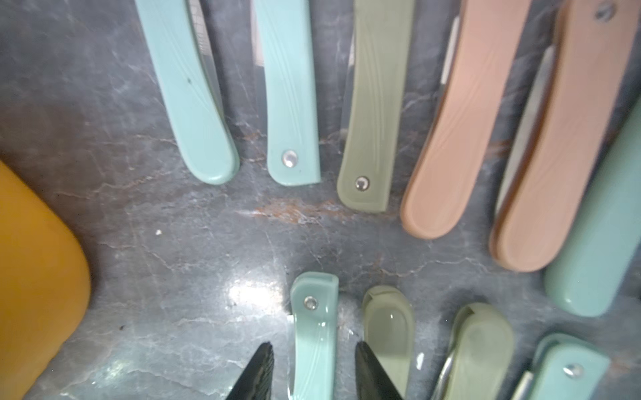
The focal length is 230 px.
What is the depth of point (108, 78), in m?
0.103
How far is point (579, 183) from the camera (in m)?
0.085
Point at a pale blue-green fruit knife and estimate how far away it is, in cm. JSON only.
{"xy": [172, 20], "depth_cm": 8.8}
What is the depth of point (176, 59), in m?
0.090
